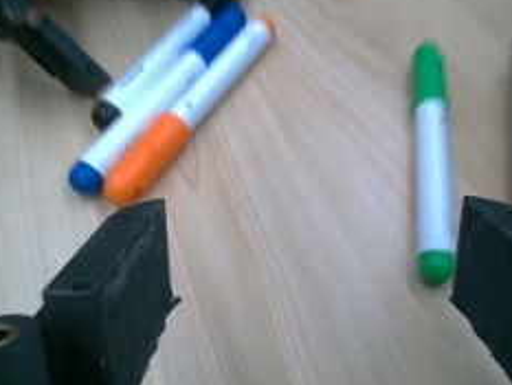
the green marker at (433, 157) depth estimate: 0.208 m.
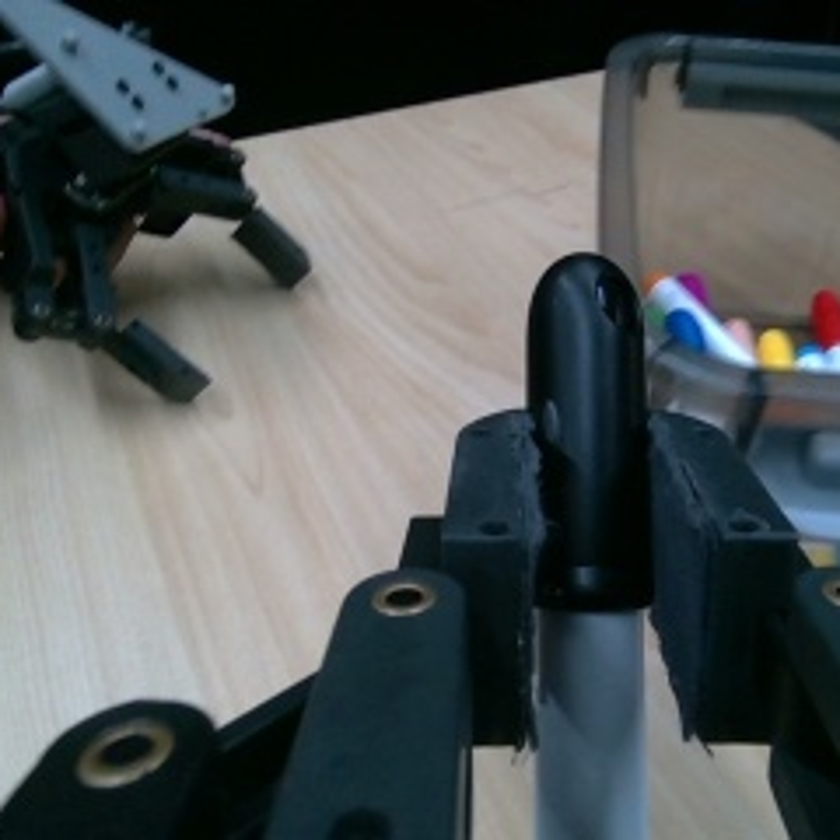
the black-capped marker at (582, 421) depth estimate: 0.101 m.
